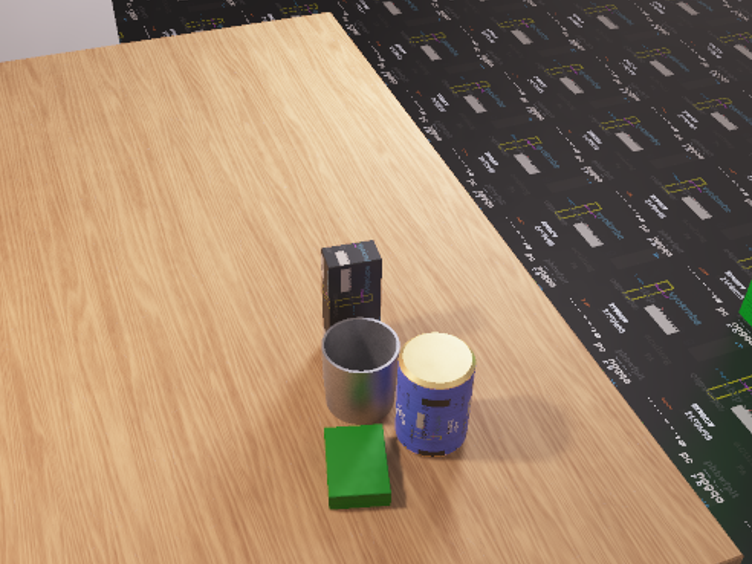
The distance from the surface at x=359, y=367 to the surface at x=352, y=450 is 12.1 cm.
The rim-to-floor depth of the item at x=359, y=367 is 7.4 cm.
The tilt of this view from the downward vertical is 48°.
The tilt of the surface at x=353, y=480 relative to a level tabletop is 0°.
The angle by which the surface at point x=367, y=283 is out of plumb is 0°.
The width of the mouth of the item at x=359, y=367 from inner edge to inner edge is 7.3 cm.
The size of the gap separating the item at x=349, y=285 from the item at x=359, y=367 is 2.2 cm.
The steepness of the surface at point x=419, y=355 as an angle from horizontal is 0°.
